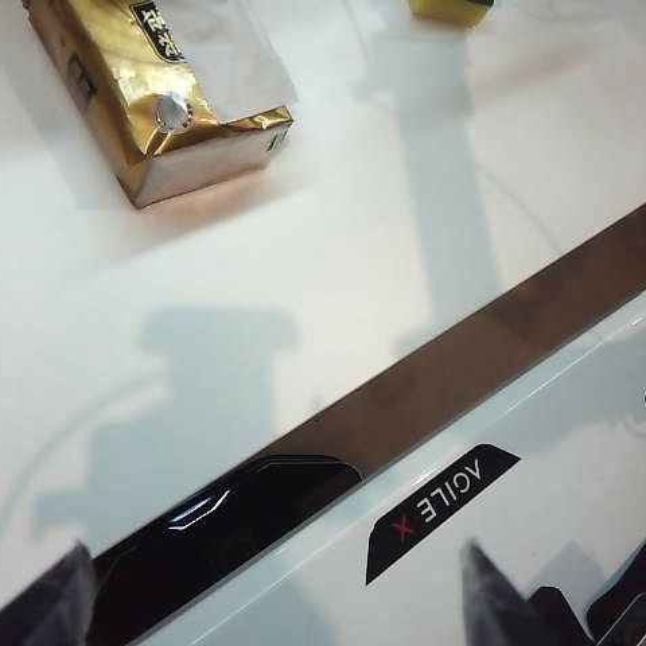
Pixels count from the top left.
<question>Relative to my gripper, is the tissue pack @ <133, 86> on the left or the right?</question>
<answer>left</answer>
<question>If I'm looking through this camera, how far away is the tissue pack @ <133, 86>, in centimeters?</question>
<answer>33.4</answer>
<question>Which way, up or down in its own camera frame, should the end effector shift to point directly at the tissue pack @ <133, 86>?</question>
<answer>up</answer>
